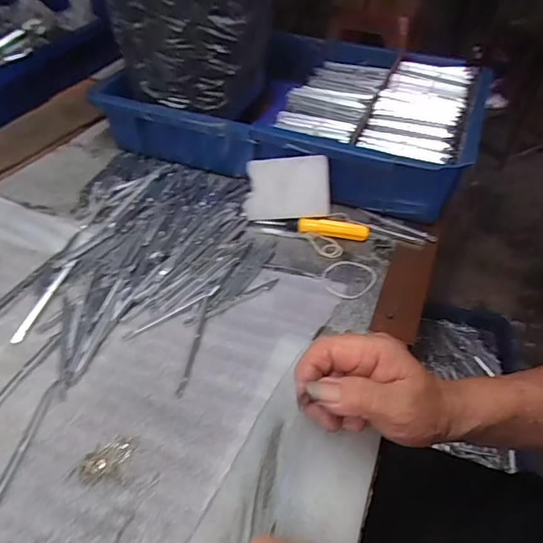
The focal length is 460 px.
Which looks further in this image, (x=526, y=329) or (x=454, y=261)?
(x=454, y=261)

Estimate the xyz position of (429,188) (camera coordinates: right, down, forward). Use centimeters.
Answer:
(15.2, -8.0, 44.1)

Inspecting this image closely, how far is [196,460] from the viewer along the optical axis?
30.1 cm

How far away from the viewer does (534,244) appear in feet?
4.289

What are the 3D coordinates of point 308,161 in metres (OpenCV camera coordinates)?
(0.036, -0.108, 0.451)

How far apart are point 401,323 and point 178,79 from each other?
1.119 ft

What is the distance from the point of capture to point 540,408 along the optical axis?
30.0 cm

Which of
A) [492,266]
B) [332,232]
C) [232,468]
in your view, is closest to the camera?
[232,468]

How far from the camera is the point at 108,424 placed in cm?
32.0

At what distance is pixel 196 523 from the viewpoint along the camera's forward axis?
0.891 ft

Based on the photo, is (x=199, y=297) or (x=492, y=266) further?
(x=492, y=266)

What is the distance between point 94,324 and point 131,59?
0.295 m

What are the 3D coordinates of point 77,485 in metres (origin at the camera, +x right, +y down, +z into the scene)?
(-0.122, 0.135, 0.290)

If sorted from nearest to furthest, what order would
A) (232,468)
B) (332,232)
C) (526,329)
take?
(232,468), (332,232), (526,329)

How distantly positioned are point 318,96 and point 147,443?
42.9 cm

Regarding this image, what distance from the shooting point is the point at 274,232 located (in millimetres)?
465

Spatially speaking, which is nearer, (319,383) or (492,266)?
(319,383)

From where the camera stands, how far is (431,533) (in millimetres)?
360

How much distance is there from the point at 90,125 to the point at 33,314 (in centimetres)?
29.8

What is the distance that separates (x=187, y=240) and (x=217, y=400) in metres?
0.162

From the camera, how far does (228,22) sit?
1.492 ft

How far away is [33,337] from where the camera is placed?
0.366 metres

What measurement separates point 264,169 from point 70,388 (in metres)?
0.268
